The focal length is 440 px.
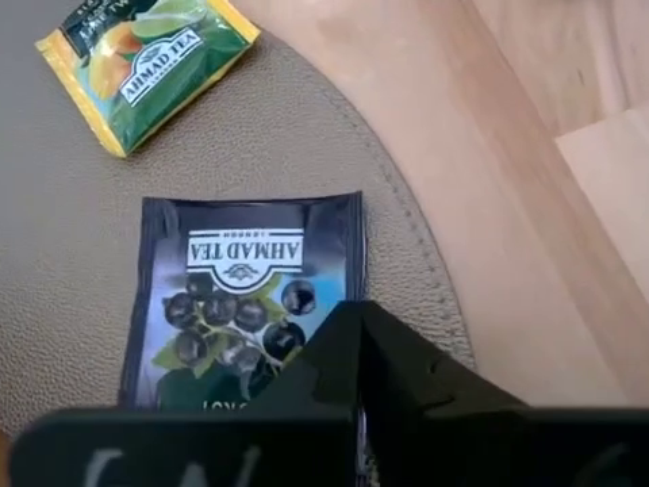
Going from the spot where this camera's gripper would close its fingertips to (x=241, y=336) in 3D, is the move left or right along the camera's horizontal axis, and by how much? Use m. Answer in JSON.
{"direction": "left", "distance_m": 0.030}

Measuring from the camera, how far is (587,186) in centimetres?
10.8

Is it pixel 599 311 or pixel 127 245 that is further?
pixel 127 245

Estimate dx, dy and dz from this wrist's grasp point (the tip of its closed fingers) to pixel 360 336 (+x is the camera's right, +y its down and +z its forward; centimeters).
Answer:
(-0.2, -0.2, -2.5)

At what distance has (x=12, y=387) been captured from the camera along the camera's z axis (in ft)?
0.431

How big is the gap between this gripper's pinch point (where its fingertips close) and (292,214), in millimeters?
34

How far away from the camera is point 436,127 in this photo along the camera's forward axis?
122 mm

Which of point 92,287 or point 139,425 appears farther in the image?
point 92,287

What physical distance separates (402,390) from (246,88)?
4.35 inches

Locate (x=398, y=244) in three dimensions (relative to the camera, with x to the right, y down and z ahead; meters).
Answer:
(0.019, 0.000, 0.114)

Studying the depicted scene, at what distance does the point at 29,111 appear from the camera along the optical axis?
0.165m

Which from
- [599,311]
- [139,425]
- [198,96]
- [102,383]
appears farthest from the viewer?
[198,96]

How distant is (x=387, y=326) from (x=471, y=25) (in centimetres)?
9.6

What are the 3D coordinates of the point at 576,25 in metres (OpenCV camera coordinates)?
(0.070, -0.060, 0.121)

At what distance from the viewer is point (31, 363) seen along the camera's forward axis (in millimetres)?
132

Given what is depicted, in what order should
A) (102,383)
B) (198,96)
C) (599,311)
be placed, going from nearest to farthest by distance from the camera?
1. (599,311)
2. (102,383)
3. (198,96)

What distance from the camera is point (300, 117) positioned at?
0.133m

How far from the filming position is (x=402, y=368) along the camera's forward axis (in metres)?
0.069

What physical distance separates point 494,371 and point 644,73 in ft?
0.281

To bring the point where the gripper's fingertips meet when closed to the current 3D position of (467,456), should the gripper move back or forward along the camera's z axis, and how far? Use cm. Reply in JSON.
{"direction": "back", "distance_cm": 6.5}

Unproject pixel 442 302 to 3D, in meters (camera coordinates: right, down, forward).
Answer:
(0.029, 0.014, 0.107)

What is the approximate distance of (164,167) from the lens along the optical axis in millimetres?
140

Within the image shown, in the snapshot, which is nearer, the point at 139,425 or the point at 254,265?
the point at 139,425

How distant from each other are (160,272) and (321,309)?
1.88 inches

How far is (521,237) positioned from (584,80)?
47 millimetres

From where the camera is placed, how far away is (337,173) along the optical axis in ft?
0.407

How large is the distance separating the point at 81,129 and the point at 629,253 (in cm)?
17.2
